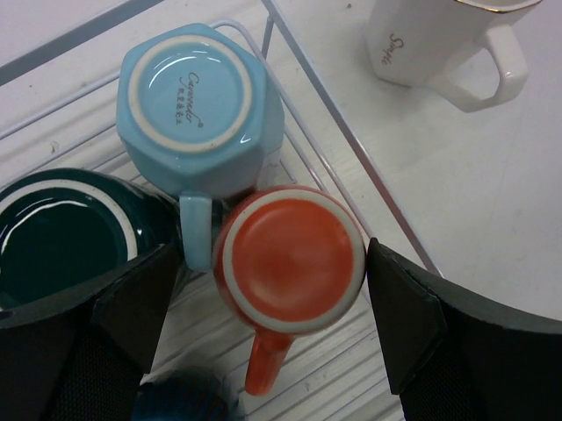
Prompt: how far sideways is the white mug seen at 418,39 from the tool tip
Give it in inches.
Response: 3.4 in right.

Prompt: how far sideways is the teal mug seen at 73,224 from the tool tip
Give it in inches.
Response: 3.3 in left.

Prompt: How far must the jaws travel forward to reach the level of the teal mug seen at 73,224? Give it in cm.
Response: 1.5 cm.

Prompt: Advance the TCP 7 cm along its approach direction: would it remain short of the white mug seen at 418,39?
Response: Yes.

